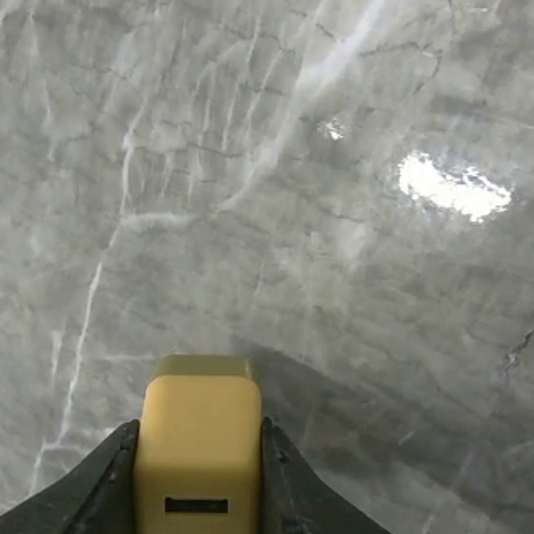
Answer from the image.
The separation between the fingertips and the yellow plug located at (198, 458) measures 2.5 cm.
